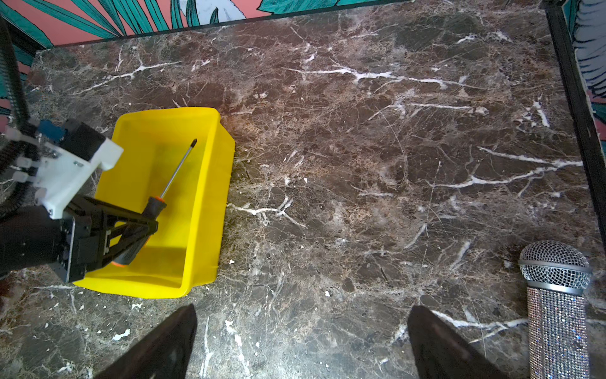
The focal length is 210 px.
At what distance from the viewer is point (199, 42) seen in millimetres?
457

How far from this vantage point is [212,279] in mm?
313

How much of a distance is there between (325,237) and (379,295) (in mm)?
99

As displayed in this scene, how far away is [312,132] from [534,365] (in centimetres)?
36.7

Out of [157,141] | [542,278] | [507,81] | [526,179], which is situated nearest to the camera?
[542,278]

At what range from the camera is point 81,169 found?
0.209m

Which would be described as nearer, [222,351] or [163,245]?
[222,351]

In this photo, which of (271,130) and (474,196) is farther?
(271,130)

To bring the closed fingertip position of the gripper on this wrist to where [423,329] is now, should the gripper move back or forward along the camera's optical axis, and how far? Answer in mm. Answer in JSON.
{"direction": "back", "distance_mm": 19}

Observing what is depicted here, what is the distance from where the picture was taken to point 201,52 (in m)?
0.449

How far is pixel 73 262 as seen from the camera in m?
0.208

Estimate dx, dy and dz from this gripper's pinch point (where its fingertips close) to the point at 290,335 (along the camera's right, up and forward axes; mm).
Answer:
(-13, -125, 192)

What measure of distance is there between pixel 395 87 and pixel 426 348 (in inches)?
14.32

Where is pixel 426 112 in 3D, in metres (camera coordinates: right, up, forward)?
(0.195, 0.119, 0.327)

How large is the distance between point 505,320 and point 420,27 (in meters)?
0.424

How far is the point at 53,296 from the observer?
0.370 meters

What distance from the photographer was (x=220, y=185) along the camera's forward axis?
326 mm

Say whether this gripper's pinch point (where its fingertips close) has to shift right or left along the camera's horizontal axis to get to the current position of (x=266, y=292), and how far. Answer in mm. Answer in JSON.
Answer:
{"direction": "left", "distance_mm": 47}

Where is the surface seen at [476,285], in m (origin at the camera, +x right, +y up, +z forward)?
(0.216, -0.104, 0.262)

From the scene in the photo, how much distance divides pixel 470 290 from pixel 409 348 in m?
0.100

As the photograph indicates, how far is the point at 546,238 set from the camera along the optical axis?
26.0 cm

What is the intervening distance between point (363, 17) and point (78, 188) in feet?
1.592

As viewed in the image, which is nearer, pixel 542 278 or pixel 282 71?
pixel 542 278

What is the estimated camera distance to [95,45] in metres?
0.521

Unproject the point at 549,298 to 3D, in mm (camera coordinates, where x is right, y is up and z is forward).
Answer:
(253, -98, 215)

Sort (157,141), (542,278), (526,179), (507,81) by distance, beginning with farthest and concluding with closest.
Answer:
(157,141) > (507,81) > (526,179) > (542,278)

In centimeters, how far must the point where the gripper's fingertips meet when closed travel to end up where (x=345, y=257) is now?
21.6
